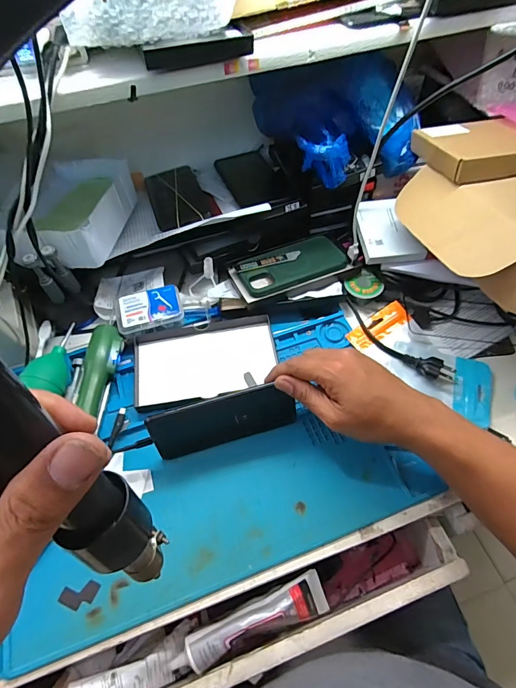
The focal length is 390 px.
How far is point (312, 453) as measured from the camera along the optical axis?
436 mm

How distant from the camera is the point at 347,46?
0.405 metres

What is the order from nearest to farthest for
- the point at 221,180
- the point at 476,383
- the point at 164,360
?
the point at 476,383
the point at 221,180
the point at 164,360

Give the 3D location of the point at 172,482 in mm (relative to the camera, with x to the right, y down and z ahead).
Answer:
(-94, 153, 427)

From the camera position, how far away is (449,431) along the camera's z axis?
347 mm

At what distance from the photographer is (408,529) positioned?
1.559ft

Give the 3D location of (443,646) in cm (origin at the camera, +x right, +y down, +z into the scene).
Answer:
(22.0, 35.9, 46.0)

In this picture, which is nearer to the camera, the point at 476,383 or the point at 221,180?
the point at 476,383

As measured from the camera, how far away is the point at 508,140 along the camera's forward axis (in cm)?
44.7

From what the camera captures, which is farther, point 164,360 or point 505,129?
point 164,360

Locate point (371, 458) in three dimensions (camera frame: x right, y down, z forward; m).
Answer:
(0.126, 0.127, 0.430)

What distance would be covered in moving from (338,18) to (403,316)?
34.4 cm

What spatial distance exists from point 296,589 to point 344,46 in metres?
0.558

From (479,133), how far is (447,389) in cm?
31.6

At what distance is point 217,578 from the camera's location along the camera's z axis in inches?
14.74

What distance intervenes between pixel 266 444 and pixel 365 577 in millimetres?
199

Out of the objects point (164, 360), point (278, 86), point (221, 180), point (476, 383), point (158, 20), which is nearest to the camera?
point (158, 20)

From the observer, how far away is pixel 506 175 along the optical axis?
43.4cm

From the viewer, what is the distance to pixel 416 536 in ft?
1.549

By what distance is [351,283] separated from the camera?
1.777ft

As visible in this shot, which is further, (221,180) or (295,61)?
(221,180)

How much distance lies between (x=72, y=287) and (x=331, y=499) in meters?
0.404

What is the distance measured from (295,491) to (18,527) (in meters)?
0.318
